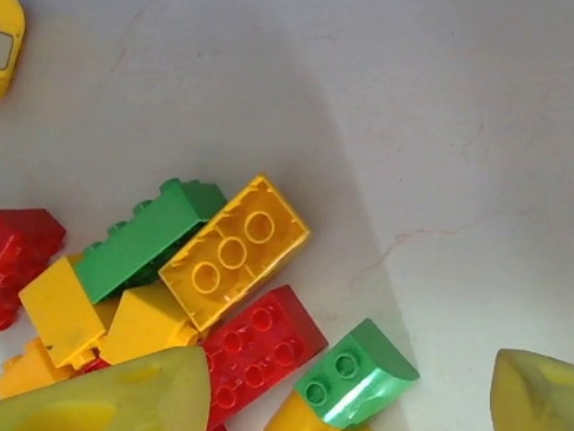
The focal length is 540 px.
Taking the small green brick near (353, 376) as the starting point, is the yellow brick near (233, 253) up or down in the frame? up
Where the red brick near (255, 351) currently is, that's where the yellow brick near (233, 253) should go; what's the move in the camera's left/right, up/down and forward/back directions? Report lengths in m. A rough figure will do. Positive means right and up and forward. 0.01, -0.04, 0.00
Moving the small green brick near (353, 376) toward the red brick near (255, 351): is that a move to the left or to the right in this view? left
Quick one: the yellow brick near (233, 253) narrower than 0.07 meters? yes
